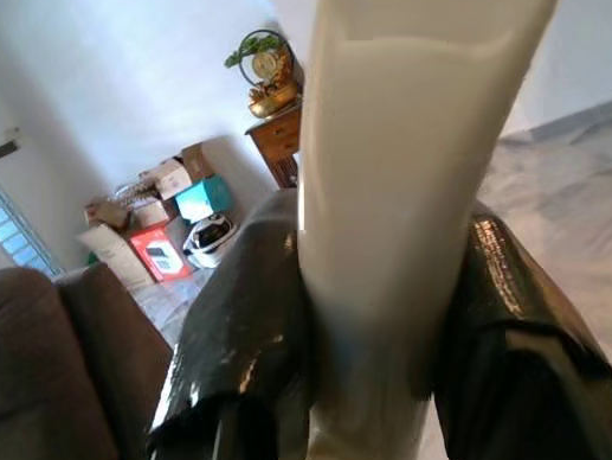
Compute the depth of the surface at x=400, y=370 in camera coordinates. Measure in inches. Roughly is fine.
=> 3 in.
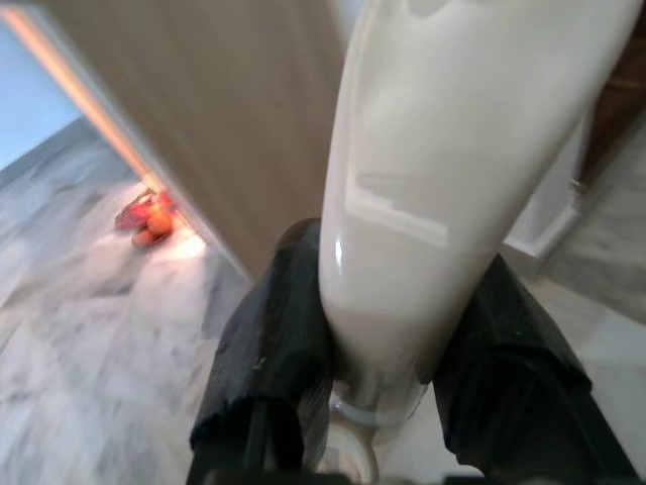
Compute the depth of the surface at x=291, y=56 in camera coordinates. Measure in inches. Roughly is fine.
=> 33 in.
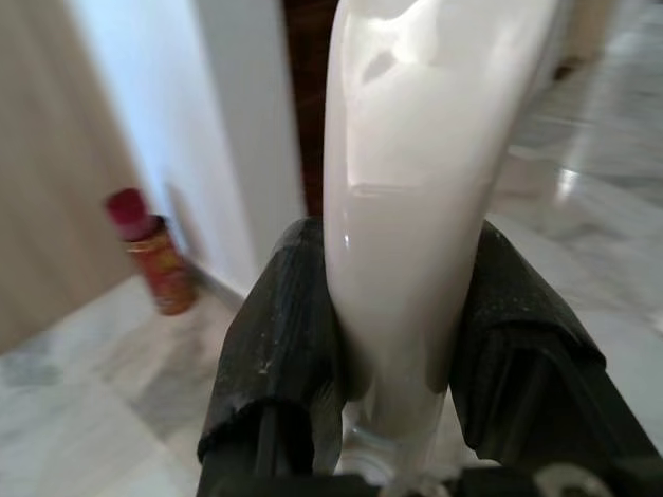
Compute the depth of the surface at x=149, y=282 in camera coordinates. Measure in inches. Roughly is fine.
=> 40 in.
